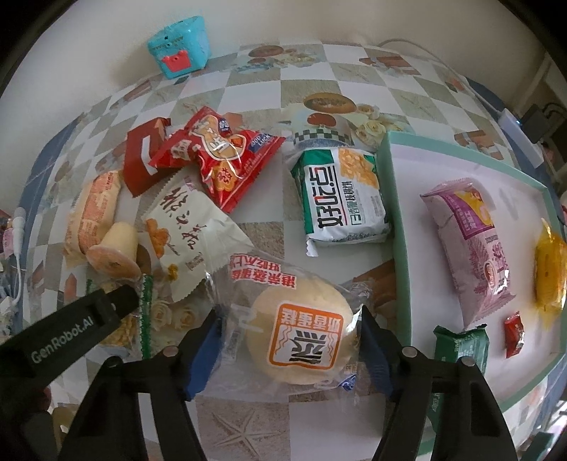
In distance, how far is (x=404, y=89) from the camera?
19.5 centimetres

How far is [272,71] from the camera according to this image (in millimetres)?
209

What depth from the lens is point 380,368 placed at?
7.0 centimetres

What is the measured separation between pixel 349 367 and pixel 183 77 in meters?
0.395

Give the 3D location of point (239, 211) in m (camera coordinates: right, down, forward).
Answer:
(-0.035, -0.028, 0.154)

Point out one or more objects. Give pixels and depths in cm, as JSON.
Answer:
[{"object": "worktop", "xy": [247, 426], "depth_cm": 11.2}, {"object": "green-rimmed tray", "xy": [396, 227], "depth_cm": 12.3}, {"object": "steamed cake", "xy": [301, 336], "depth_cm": 8.4}]

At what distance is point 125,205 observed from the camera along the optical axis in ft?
0.542

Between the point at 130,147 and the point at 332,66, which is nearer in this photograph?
the point at 130,147

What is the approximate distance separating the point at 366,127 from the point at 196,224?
171mm

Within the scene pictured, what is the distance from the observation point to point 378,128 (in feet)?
0.568

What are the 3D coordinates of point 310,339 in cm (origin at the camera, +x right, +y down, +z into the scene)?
(0.9, 3.7, 8.4)

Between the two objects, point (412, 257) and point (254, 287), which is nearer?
point (254, 287)

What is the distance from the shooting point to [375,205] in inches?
4.87

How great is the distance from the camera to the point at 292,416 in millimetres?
114

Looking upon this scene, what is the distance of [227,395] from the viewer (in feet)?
0.392

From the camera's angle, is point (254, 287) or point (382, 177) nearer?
point (254, 287)

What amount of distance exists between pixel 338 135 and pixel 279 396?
0.685ft

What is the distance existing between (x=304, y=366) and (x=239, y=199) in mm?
111
